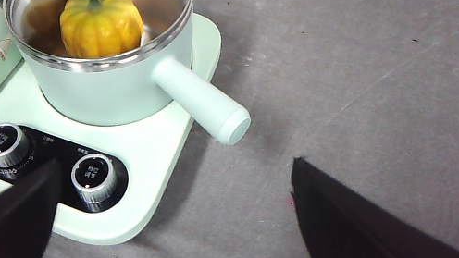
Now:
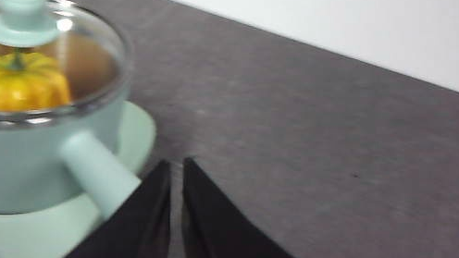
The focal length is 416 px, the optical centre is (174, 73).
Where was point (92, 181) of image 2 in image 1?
[180, 95]
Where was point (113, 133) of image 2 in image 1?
[188, 49]
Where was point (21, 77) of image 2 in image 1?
[101, 14]
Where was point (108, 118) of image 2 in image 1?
[185, 41]
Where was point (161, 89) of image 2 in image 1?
out of view
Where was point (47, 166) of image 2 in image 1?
[145, 88]
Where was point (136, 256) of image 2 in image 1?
on the gripper
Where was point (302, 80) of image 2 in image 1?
out of view
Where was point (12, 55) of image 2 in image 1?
out of view
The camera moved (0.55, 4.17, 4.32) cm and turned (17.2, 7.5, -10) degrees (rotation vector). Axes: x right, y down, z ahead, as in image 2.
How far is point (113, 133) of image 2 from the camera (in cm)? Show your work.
Same point in image 1: (188, 49)
Lens distortion: small
With the camera's turn undone = (188, 49) rotated by (-17.2, -7.5, 10) degrees = (126, 174)
Parallax in y = 174 − 133 = 41 px
Pixels from centre = 174 − 73 = 101 px
Depth = (focal length × move down − pixels from centre × move ahead) / parallax = (416 × 4.17 − 101 × 4.32) / 41 = (1734.72 − 436.32) / 41 = 1298.4 / 41 = 31.7 cm
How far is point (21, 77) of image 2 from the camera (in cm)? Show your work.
Same point in image 1: (101, 14)
Lens distortion: small
With the camera's turn undone = (101, 14) rotated by (-17.2, -7.5, 10) degrees = (44, 122)
Parallax in y = 122 − 77 = 45 px
Pixels from centre = 122 − 73 = 49 px
Depth = (focal length × move down − pixels from centre × move ahead) / parallax = (416 × 4.17 − 49 × 4.32) / 45 = (1734.72 − 211.68) / 45 = 1523.04 / 45 = 33.8 cm
